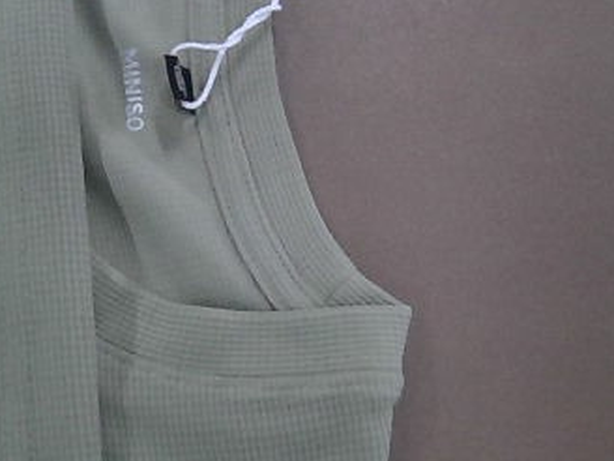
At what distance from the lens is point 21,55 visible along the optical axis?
257mm

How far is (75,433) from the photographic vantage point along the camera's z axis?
8.82 inches

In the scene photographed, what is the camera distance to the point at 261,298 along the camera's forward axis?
9.39 inches

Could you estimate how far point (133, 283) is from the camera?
23.8 cm

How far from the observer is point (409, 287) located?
0.25 metres

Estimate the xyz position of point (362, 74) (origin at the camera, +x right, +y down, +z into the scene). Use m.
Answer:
(0.017, -0.048, 0.271)

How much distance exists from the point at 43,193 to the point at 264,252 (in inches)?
2.58

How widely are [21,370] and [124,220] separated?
0.05 meters

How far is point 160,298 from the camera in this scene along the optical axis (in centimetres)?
23.7

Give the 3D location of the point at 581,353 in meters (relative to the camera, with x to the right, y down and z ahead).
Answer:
(0.077, 0.035, 0.250)

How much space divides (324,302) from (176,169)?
5.7 centimetres

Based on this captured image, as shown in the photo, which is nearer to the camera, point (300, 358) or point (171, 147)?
point (300, 358)

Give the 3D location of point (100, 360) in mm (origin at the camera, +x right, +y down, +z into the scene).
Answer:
(-56, 35, 231)

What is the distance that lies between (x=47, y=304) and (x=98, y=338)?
1.7 cm

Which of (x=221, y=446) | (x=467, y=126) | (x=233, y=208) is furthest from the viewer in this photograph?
(x=467, y=126)

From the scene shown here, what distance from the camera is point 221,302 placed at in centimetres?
23.7

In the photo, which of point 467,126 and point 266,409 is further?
point 467,126

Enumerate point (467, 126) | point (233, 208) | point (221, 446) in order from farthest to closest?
point (467, 126) → point (233, 208) → point (221, 446)

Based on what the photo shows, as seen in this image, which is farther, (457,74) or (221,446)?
(457,74)

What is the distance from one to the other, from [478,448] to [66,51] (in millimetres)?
166

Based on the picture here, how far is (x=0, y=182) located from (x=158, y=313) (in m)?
0.06

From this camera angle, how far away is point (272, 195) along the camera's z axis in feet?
0.82

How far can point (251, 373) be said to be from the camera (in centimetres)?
23.1
